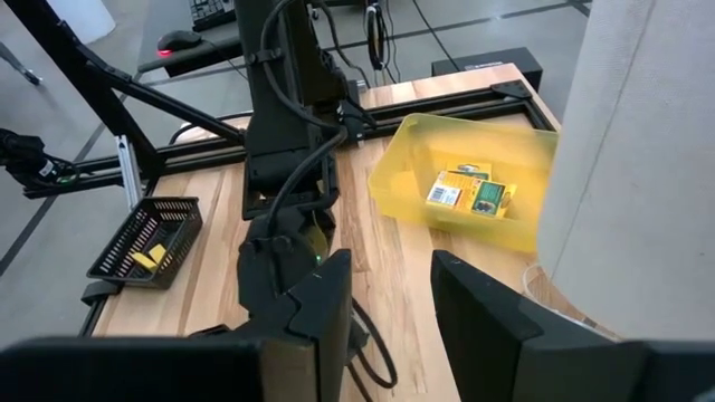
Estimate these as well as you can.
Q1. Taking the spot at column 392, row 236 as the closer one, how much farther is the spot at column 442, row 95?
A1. 21.1 centimetres

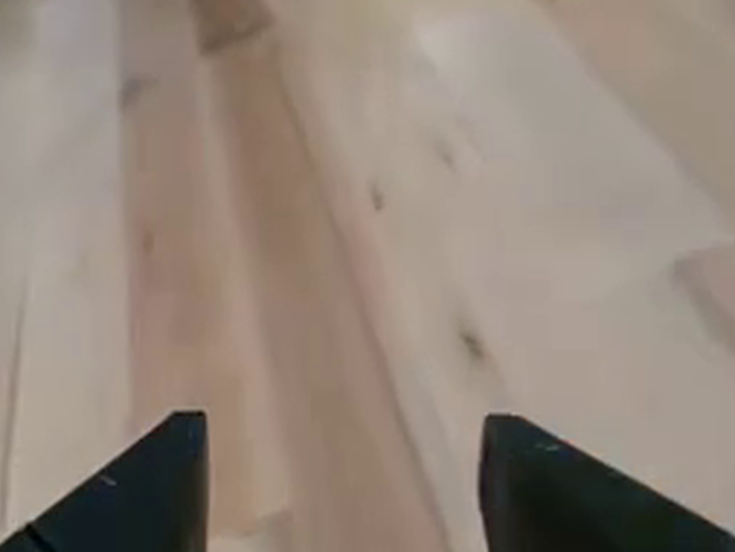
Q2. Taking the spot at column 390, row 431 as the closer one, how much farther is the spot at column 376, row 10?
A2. 16.2 centimetres

